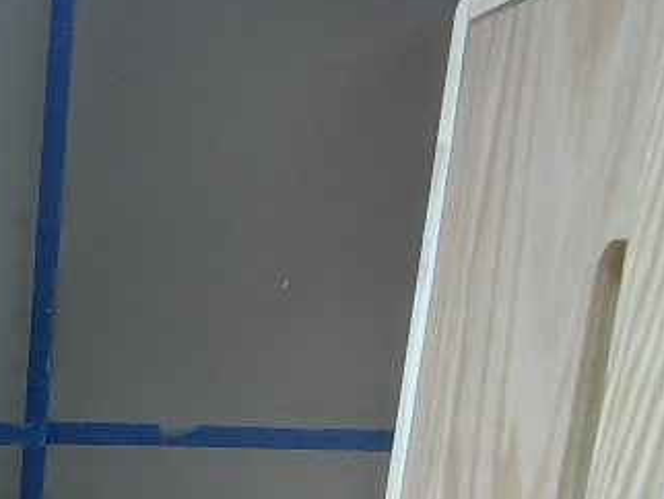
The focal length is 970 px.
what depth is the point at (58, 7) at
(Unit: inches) Roughly 15.7 inches
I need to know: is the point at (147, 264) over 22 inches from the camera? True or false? False
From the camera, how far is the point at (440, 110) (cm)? Roughly 44.7 centimetres
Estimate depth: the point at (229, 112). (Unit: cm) Roughly 42.0 centimetres
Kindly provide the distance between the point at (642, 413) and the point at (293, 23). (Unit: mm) Roughly 234 millimetres
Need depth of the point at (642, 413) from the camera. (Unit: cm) Roughly 27.1 centimetres
